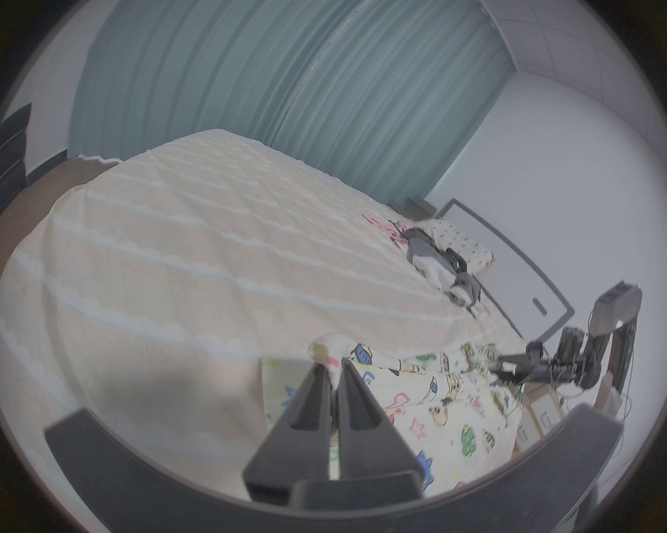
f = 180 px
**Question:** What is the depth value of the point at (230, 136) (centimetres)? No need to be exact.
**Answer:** 70

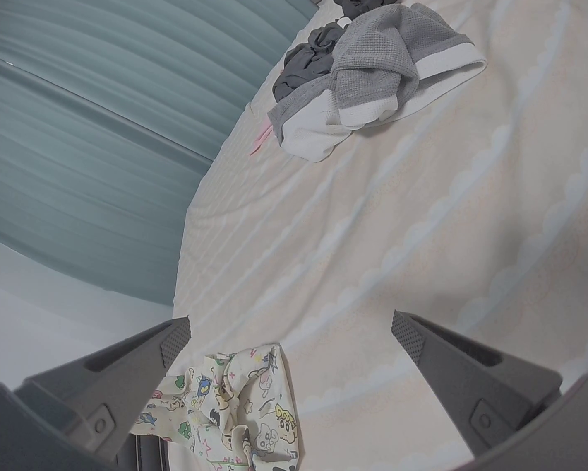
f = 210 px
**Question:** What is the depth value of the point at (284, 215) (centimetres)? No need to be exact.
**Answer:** 35

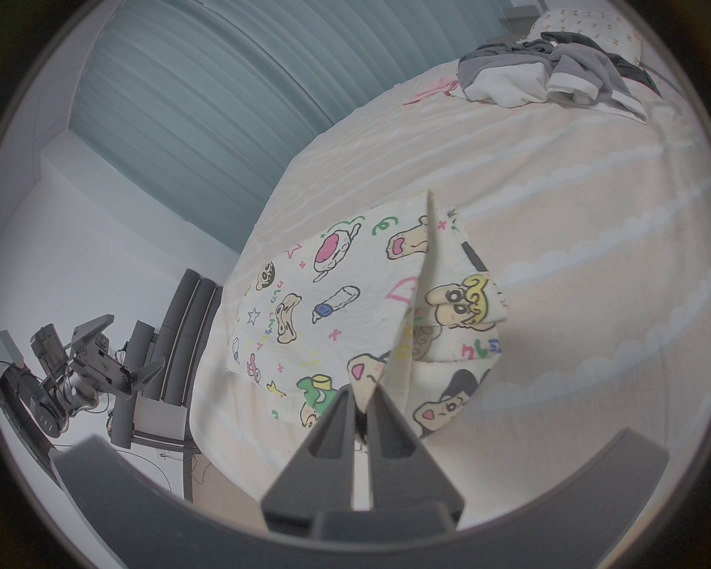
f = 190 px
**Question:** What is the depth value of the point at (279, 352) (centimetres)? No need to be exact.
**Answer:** 15

